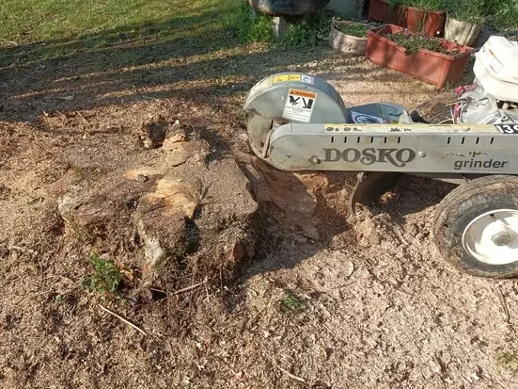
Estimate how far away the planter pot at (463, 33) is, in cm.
521.9
